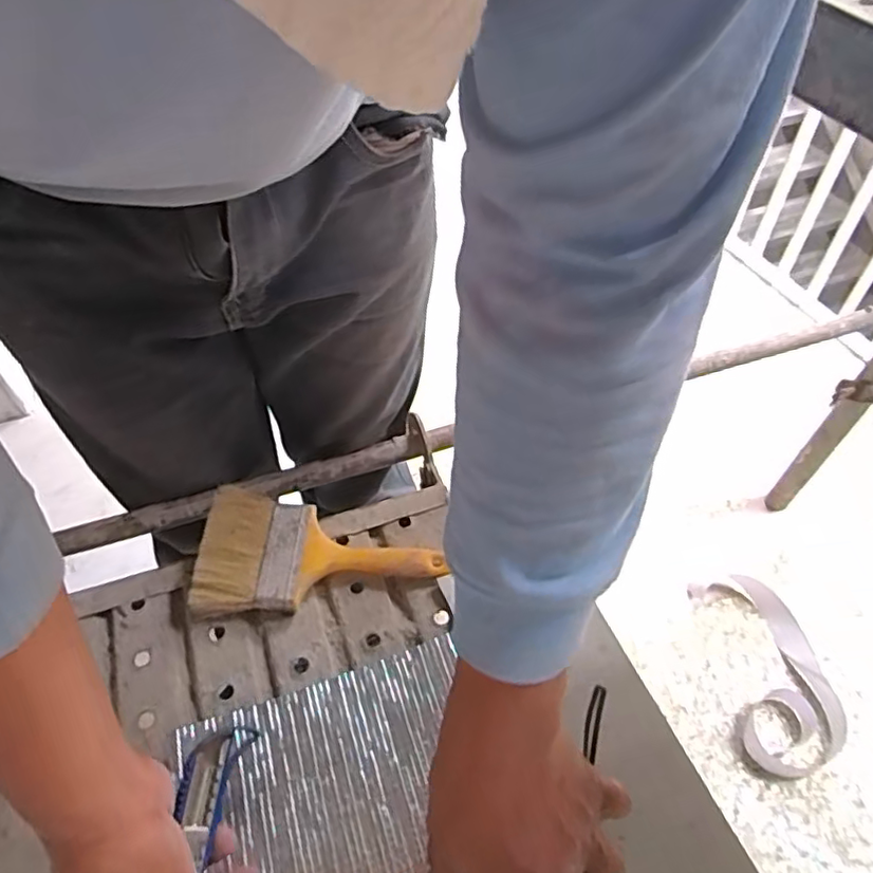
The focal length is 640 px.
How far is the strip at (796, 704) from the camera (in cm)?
100.2
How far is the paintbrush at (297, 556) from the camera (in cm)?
54.9
